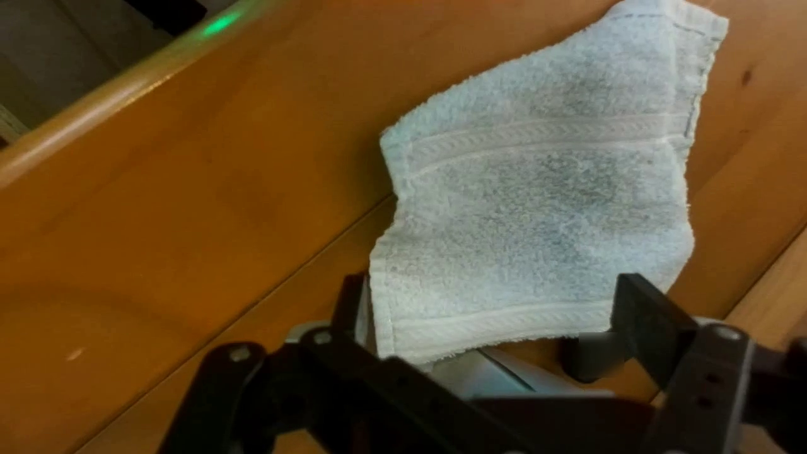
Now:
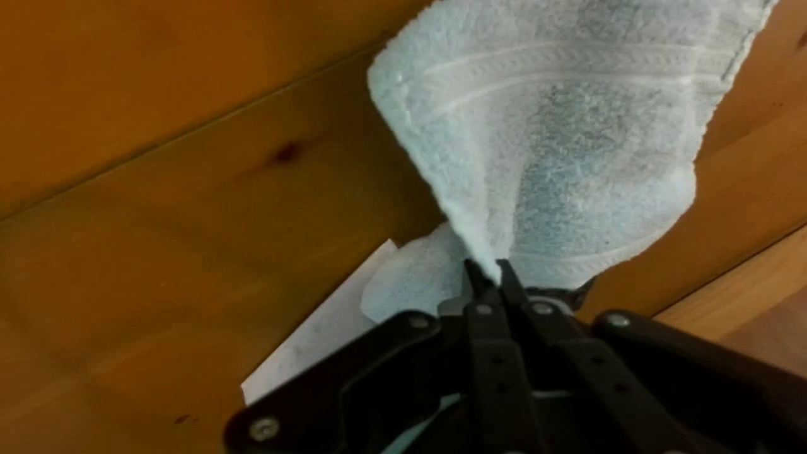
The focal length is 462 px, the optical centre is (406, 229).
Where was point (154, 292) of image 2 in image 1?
hidden
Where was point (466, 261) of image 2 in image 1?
moved
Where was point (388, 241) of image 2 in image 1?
hidden
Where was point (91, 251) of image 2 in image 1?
hidden
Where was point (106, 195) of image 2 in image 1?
hidden
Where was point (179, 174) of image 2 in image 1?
[272, 323]
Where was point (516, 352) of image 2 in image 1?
on the gripper
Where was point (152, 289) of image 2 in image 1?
hidden
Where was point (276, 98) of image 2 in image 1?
[342, 239]
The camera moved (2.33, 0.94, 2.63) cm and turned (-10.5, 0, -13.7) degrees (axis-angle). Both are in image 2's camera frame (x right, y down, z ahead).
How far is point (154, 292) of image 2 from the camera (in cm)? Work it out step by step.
Same point in image 1: hidden, so can't triangulate
Depth ≈ 19.2 cm
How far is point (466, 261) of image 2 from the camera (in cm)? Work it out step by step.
Same point in image 1: it moved, so can't triangulate
Depth ≈ 16.8 cm
